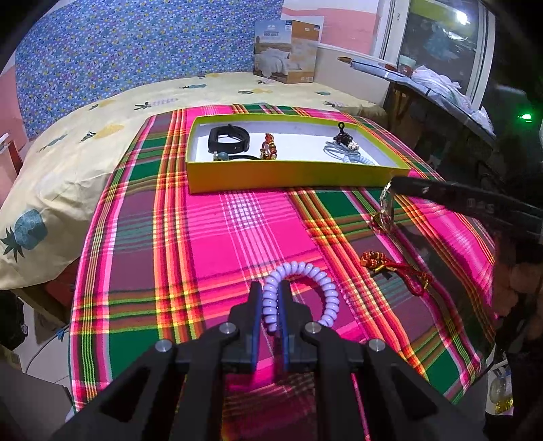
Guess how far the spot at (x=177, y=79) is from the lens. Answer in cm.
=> 99.0 centimeters
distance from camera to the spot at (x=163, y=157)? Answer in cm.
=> 23.0 centimeters
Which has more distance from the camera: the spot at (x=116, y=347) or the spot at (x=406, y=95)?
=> The spot at (x=406, y=95)
